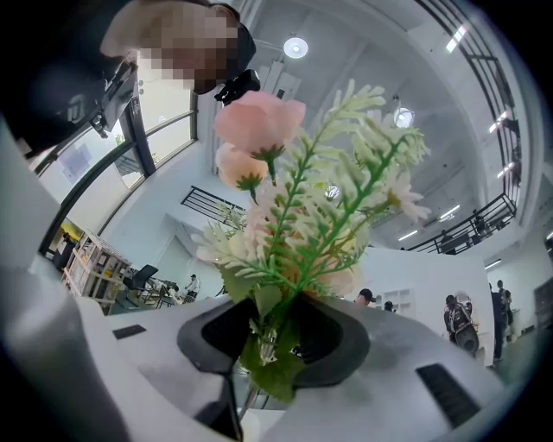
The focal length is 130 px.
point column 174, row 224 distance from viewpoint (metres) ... 3.514
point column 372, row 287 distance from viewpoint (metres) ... 2.538
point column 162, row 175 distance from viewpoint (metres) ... 2.379
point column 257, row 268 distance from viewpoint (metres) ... 0.088
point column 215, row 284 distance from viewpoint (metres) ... 4.612
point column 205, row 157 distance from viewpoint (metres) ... 3.664
